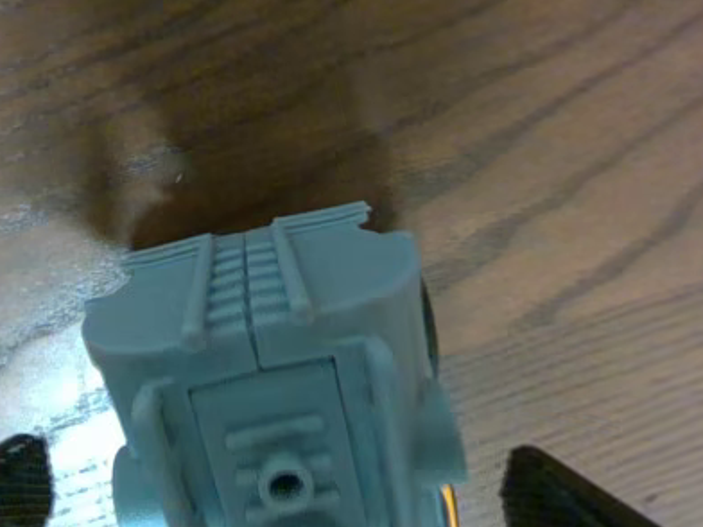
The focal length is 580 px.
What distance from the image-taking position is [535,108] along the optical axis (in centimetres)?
13.9

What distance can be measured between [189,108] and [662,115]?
109 mm

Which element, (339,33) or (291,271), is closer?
(291,271)

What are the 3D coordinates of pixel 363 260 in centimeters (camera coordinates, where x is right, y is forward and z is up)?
(0.1, 8.2, 0.0)

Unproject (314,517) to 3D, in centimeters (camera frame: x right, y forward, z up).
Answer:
(-0.5, 7.4, -3.3)

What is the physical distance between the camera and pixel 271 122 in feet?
0.417

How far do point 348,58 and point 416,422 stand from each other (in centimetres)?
8.2

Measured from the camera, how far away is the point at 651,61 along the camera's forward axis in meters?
0.142

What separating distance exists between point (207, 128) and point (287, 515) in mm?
84

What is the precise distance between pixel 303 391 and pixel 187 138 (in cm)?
7.5

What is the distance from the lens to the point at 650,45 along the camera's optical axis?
0.140 m

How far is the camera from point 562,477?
85 millimetres

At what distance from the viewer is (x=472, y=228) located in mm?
144

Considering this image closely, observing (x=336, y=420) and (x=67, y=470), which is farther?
(x=67, y=470)

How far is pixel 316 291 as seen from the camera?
0.074 m

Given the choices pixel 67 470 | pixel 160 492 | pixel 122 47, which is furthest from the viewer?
pixel 67 470

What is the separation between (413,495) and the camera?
76mm

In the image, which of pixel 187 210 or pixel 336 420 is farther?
pixel 187 210

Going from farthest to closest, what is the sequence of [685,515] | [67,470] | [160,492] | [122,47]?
[685,515]
[67,470]
[122,47]
[160,492]

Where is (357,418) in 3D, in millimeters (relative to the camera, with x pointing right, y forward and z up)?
(1, 71, -19)

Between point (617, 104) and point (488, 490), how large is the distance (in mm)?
106

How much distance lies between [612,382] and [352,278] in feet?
0.385

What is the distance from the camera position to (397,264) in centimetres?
7.9
